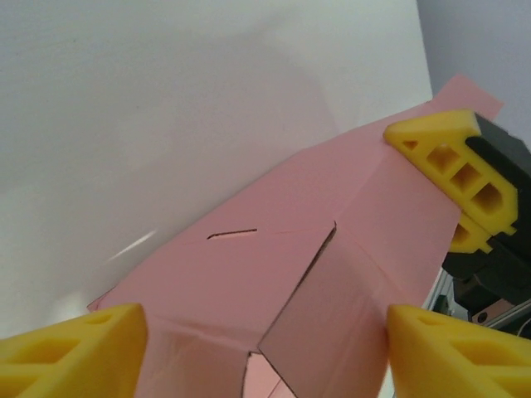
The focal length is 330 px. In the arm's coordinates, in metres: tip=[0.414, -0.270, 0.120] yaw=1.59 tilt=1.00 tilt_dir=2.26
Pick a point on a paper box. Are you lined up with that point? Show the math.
Paper box: at (316, 288)
Going straight down, the gripper lands at: (269, 319)
Error right in the picture ~ 0.006 m
Error up in the picture ~ 0.010 m
Picture right, in the arm's axes = (cos(yaw), sin(yaw)) = (cos(1.59), sin(1.59)) = (-0.019, 1.000)
Picture up, in the arm's axes = (-sin(yaw), cos(yaw)) = (-1.000, -0.019)
Move = error right * picture right + error up * picture up = 0.006 * (-0.019, 1.000) + 0.010 * (-1.000, -0.019) = (-0.010, 0.006) m
Goal = tip + move = (0.414, -0.270) + (-0.010, 0.006) = (0.404, -0.264) m
Distance to move = sqrt((-0.010)**2 + 0.006**2) = 0.012 m
Lined up (within 0.02 m)? 0.012 < 0.02, so yes
